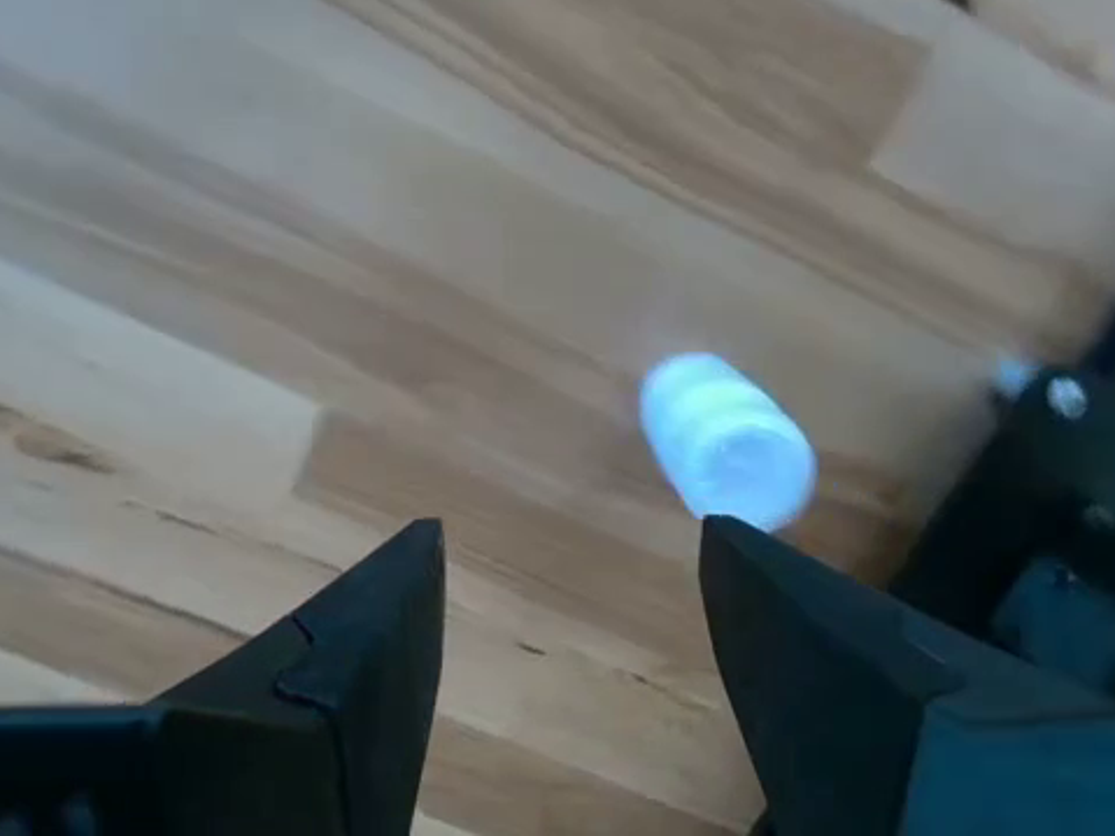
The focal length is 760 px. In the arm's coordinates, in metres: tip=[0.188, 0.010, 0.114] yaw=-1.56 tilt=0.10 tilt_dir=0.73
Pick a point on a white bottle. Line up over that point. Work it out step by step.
White bottle: at (734, 450)
Going straight down, the gripper lands at: (572, 359)
Gap right in the image ~ 0.038 m
Gap up in the image ~ -0.008 m
Image right, in the arm's axes = (cos(yaw), sin(yaw)) = (cos(-1.56), sin(-1.56)) = (0.011, -1.000)
Image up, in the arm's axes = (-sin(yaw), cos(yaw)) = (1.000, 0.011)
Move = gap right * image right + gap up * image up = 0.038 * (0.011, -1.000) + (-0.008) * (1.000, 0.011) = (-0.008, -0.038) m
New position = tip + move = (0.188, 0.010) + (-0.008, -0.038) = (0.180, -0.028) m
Distance to move = sqrt((-0.008)**2 + (-0.038)**2) = 0.039 m
Lined up to begin with (within 0.02 m)? 0.039 >= 0.02, so no
